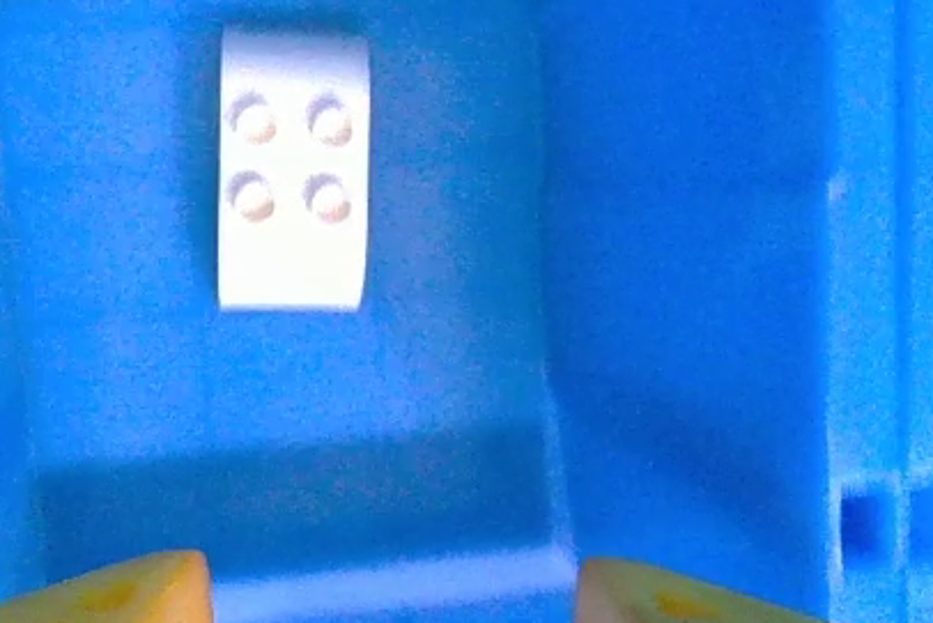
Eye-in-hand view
### Say the white brick at (292, 168) is blown leftward. Does it drift toward the edge or the middle of the image?
a. the middle
b. the edge
b

### Reading the photo right to left like a line of Arabic text, do you come to the tray at (679, 70) before or after the photo's centre?
a. after
b. before
b

